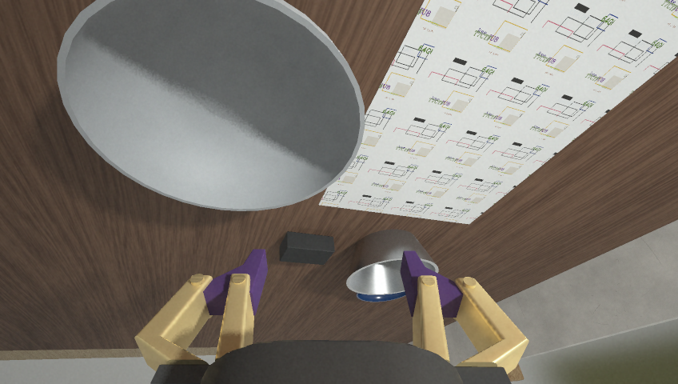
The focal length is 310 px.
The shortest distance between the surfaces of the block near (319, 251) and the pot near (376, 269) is 1 inch.
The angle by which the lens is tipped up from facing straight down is 53 deg.
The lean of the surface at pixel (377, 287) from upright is 19 deg.
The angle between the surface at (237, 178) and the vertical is 35 deg.
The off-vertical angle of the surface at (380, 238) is 21 deg.
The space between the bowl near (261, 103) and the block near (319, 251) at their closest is 5 inches.
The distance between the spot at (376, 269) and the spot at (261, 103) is 12 inches.
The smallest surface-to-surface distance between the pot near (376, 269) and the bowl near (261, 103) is 6 inches.
